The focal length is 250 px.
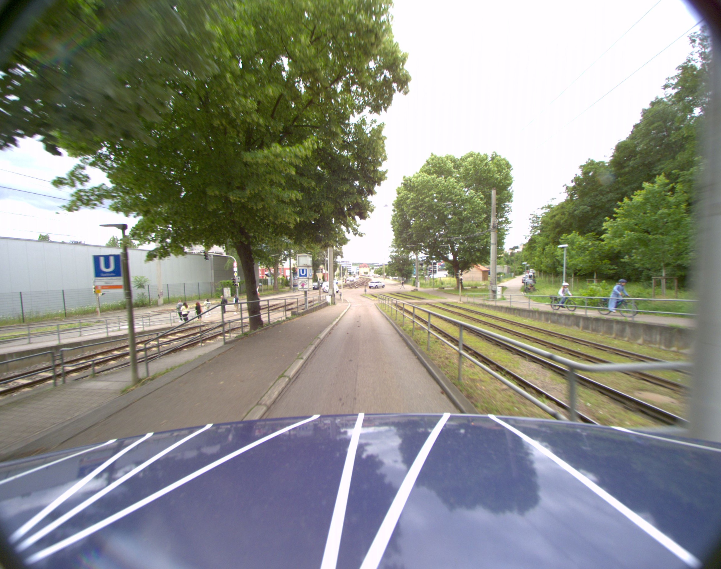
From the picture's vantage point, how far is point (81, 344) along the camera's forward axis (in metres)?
12.3

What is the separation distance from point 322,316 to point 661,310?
52.6ft

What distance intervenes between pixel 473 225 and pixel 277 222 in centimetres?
3002

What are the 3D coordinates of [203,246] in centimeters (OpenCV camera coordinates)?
(-429, -110, 687)

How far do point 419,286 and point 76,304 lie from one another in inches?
2019

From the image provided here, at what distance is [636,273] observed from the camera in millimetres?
32018

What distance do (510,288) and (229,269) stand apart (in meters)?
46.9

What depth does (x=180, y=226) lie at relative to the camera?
5678 millimetres

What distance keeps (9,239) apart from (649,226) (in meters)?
45.8

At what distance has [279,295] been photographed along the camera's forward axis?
42734mm

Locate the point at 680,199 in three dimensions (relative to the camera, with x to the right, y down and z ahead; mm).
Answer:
(16166, -4472, 12837)

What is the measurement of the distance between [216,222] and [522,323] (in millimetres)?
15812

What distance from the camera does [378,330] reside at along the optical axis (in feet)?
31.9

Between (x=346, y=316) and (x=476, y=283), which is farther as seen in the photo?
(x=476, y=283)

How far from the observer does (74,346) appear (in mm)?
12033

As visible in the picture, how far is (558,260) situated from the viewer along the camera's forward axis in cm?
3335

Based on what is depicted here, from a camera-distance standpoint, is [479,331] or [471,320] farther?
[471,320]

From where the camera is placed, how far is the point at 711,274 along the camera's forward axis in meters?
20.3

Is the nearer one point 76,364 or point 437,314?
point 76,364

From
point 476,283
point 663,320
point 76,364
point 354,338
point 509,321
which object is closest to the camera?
point 354,338

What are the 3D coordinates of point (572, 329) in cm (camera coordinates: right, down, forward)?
(1017, 201, 1220)

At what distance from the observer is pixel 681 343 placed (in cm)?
798

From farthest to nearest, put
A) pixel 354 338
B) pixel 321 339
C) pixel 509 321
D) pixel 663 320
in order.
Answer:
1. pixel 509 321
2. pixel 663 320
3. pixel 354 338
4. pixel 321 339
